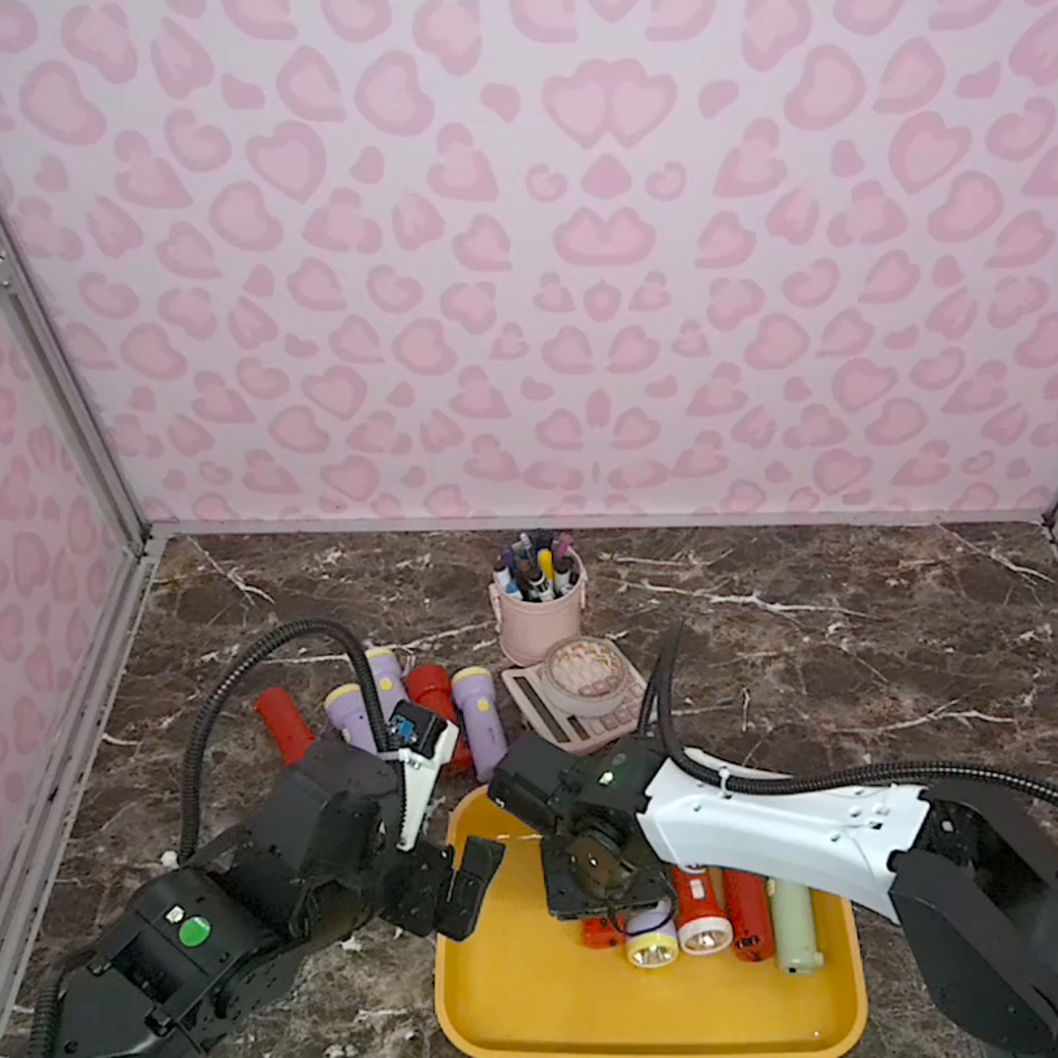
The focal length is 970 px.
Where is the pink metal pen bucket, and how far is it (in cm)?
(534, 635), 107.4 cm
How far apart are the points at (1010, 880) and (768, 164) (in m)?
0.701
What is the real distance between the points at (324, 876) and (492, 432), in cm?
71.0
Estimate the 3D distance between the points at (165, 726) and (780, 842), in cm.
72.9
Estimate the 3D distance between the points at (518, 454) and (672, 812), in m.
0.669
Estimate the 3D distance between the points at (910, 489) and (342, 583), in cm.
72.3
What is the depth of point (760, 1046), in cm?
82.8
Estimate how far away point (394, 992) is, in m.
0.864
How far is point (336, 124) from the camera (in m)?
0.901
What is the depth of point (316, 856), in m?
0.542
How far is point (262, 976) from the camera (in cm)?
50.5
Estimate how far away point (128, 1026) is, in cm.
47.0
